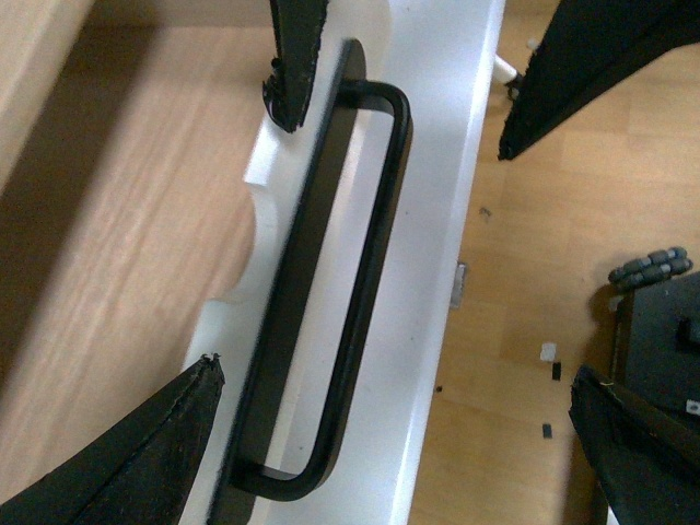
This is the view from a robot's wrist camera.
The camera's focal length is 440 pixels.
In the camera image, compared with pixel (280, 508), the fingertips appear higher.
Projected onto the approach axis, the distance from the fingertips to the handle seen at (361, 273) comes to 5.6 cm.
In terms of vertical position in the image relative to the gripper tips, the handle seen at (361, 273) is further up.
